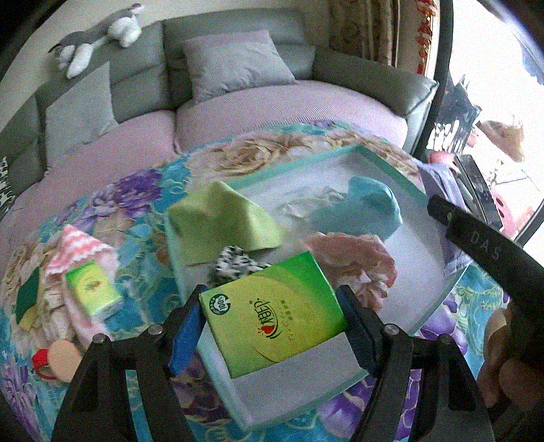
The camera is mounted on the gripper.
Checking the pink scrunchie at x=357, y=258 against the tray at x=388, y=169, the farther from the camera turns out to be the tray.
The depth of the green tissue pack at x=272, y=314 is 0.092 meters.
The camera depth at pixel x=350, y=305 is 0.090 meters.
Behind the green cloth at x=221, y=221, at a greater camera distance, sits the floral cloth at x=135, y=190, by 0.101 meters.
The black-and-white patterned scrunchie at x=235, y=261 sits 0.157 meters from the camera.
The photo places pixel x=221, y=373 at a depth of 0.140 meters.
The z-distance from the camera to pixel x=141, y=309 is 0.177 meters.
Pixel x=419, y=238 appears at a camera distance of 0.209 meters.
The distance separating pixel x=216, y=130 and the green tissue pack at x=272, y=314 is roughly 0.470 meters.
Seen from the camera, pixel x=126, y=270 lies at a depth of 0.204 meters.
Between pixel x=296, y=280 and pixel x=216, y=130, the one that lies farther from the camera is pixel x=216, y=130.
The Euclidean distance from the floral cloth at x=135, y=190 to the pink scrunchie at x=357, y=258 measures 0.347 meters.
